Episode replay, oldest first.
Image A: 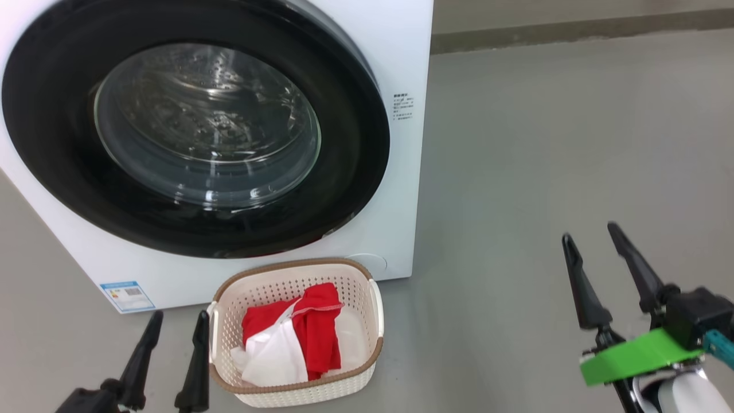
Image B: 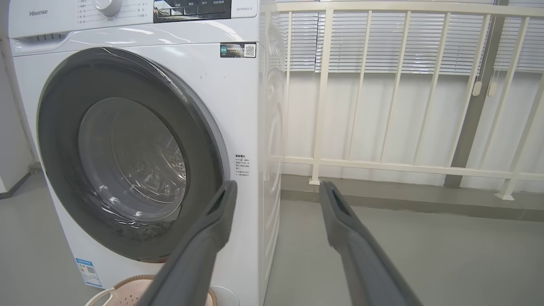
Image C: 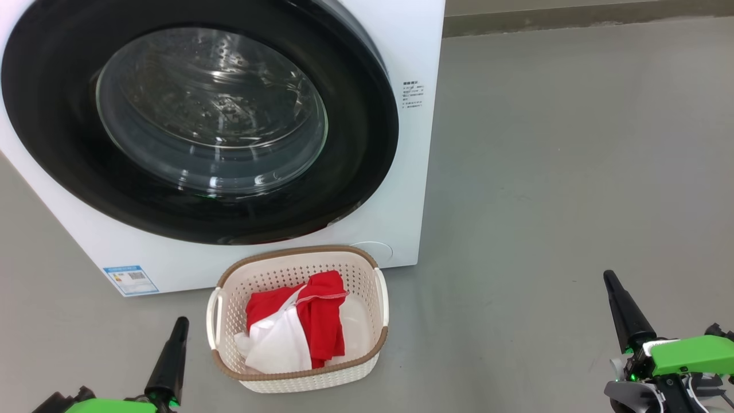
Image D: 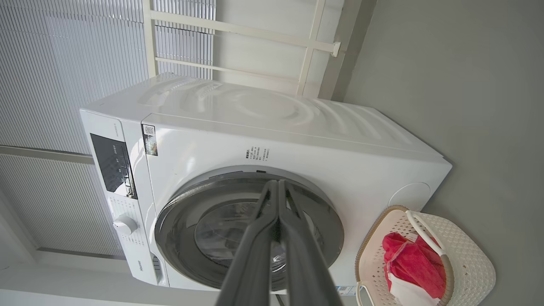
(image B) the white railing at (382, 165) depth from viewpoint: 1318 mm
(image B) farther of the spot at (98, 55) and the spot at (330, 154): the spot at (330, 154)
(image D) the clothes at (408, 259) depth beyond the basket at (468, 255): 88 mm
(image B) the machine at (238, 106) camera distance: 394 mm
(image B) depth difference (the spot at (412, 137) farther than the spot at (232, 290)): 751 mm
